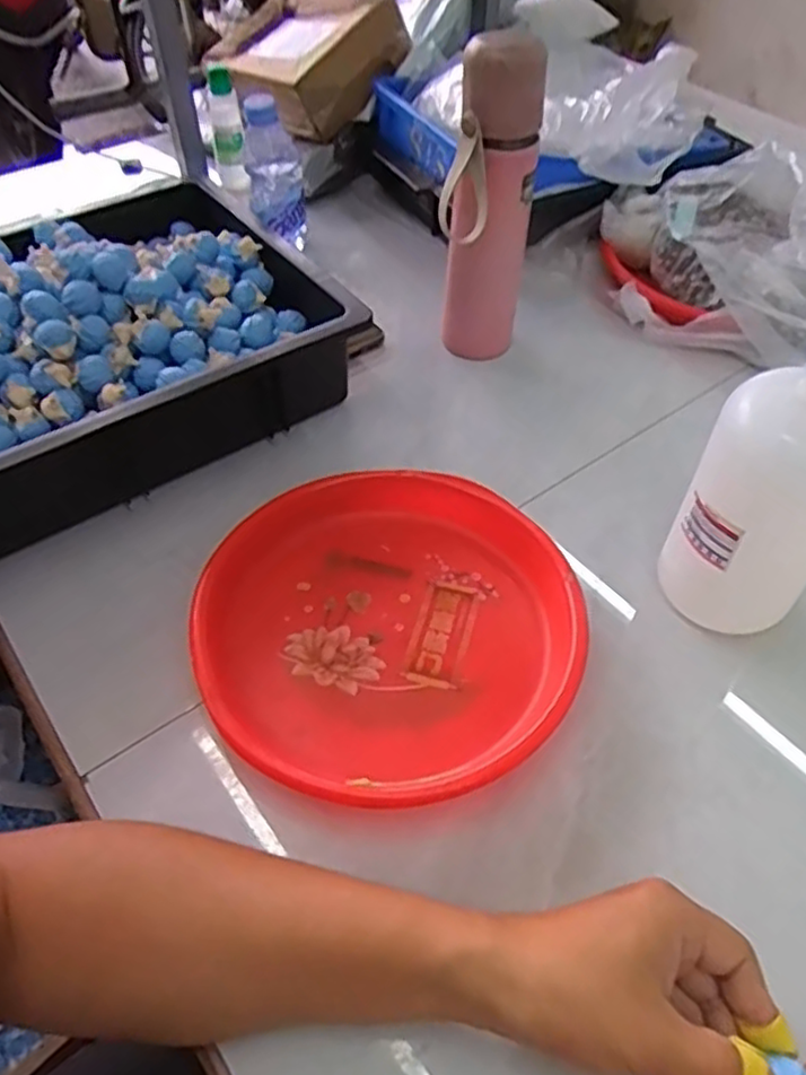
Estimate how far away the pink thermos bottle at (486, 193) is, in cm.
62.6
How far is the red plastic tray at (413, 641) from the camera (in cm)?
49.8
